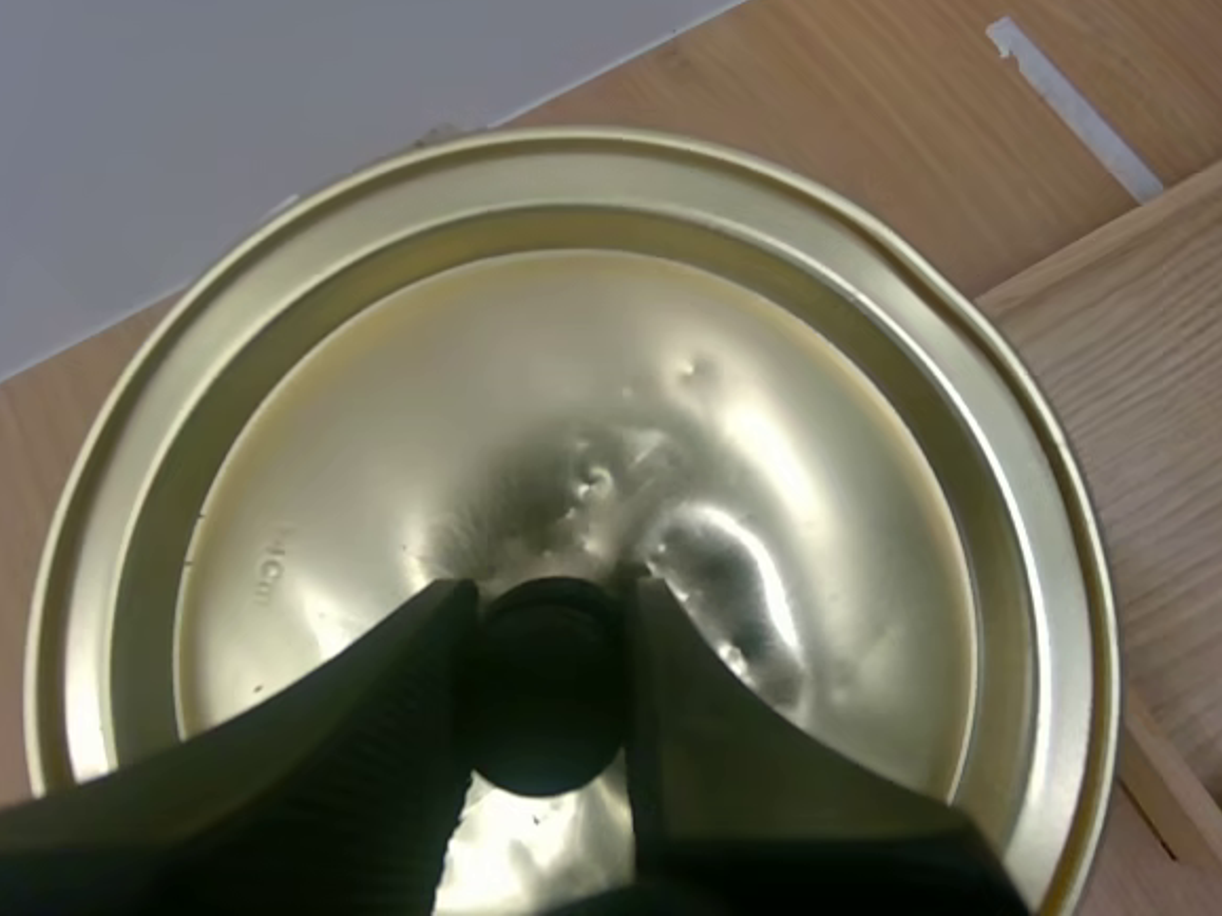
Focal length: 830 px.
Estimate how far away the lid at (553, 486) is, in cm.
13.4
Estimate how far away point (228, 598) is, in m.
0.141
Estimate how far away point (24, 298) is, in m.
0.251
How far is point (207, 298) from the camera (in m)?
0.137
